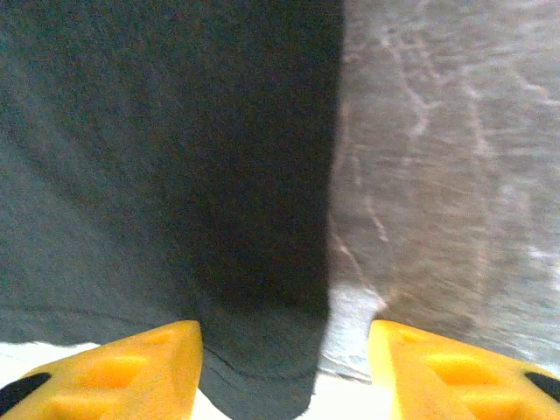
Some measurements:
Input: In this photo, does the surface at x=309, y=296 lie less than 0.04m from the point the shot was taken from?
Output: Nope.
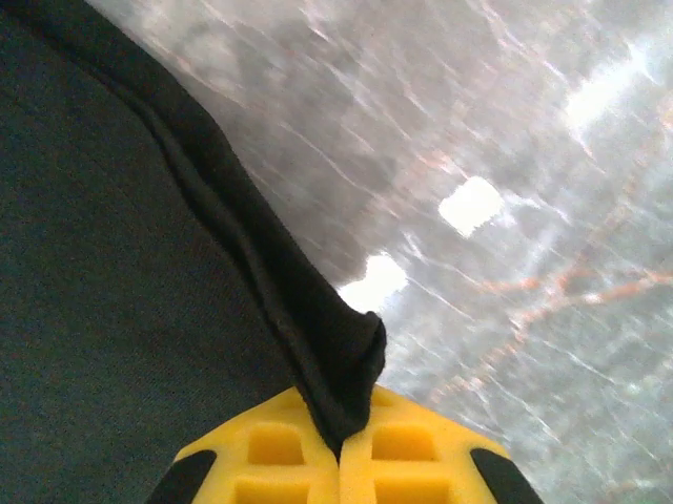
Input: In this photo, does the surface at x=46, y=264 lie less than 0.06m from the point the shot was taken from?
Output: Nope.
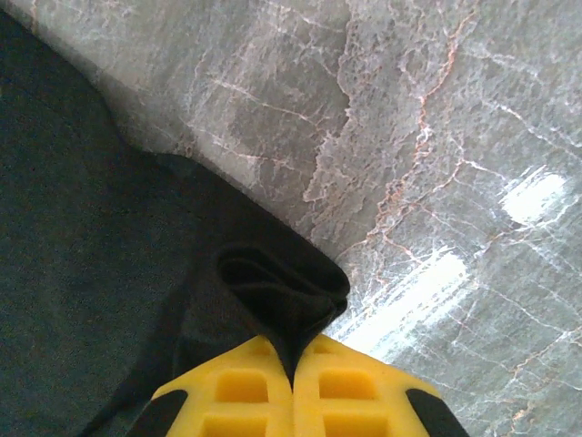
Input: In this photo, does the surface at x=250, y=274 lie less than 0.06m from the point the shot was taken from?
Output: Nope.
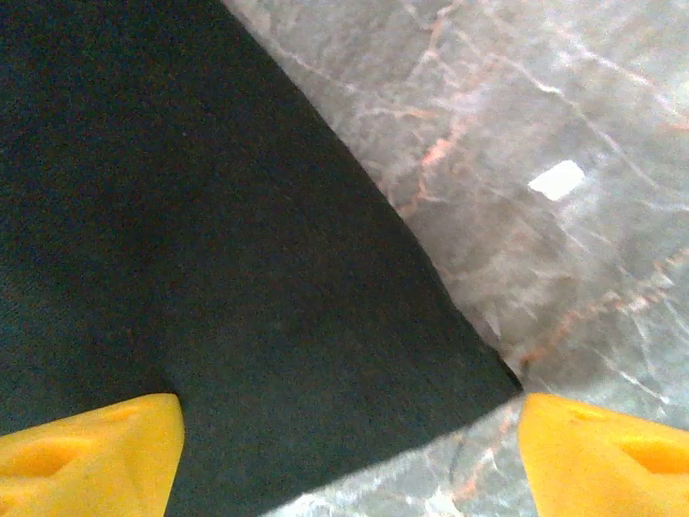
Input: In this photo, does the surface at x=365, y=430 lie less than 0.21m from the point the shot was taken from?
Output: Yep.
